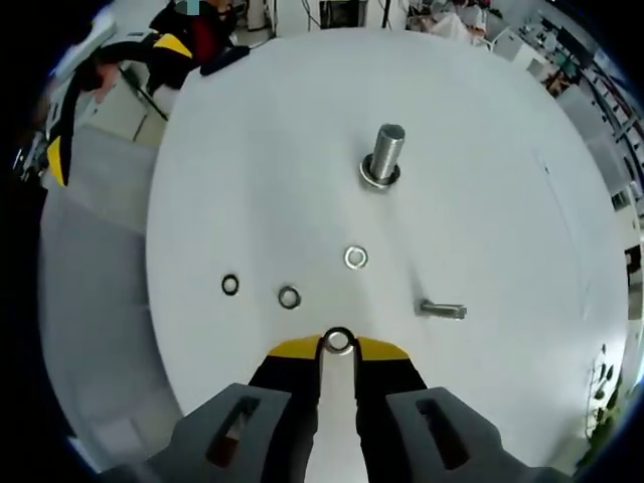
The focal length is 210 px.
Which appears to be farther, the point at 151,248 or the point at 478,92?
the point at 478,92

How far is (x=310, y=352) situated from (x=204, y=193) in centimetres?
19.1

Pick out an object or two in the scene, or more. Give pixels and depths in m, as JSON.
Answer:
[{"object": "held washer", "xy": [339, 341], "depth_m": 0.119}]

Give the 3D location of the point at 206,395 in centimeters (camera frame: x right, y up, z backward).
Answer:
(-11.7, -14.3, -14.1)

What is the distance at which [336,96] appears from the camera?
0.22 metres

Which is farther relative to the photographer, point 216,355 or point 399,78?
point 399,78

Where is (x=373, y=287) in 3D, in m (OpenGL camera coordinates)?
(0.035, -0.032, -0.163)

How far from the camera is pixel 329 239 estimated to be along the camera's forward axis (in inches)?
6.85

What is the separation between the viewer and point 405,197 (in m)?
0.18

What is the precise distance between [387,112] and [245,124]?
0.563ft

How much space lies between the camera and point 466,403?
0.425 feet

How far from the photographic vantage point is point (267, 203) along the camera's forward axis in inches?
7.27

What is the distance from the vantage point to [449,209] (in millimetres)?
177

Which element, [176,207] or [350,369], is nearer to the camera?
[350,369]

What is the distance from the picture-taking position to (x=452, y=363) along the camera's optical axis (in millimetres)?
142

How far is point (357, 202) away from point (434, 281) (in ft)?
0.31

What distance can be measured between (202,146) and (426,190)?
10.21 inches

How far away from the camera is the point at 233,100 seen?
0.758 feet
